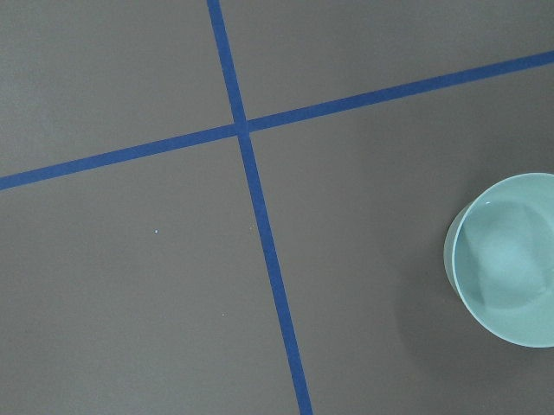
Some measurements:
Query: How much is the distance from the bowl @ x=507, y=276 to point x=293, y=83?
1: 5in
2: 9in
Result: 2: 9in
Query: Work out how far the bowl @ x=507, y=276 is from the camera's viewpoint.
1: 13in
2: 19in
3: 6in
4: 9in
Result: 1: 13in
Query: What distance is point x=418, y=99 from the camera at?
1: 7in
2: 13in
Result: 2: 13in
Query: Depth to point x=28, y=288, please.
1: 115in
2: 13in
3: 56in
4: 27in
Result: 2: 13in
